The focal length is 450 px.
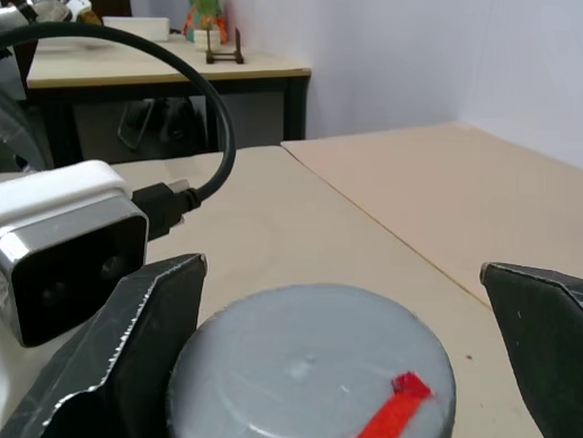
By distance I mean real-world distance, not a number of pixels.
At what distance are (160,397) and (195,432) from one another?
1.3 cm

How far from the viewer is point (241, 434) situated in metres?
0.06

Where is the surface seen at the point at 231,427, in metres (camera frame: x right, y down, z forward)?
(-0.008, 0.029, 0.062)

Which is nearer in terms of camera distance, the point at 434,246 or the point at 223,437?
the point at 223,437

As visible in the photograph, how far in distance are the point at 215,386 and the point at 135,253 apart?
8.7cm

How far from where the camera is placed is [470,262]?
42.1 centimetres

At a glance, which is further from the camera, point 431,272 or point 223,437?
point 431,272

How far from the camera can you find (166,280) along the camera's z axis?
0.259 feet

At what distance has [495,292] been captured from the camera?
94 millimetres

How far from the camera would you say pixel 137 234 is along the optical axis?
0.14m

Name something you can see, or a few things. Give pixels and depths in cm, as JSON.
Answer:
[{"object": "lid", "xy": [311, 382], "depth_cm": 6.6}]

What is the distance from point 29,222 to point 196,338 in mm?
74

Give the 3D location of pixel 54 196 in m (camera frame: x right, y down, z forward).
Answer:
(-0.068, -0.006, 0.129)

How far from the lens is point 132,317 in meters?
0.07

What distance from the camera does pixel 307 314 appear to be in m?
0.08

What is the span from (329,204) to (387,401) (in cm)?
47.5

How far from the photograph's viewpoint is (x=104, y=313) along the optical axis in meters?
0.07

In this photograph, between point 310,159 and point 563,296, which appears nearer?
point 563,296
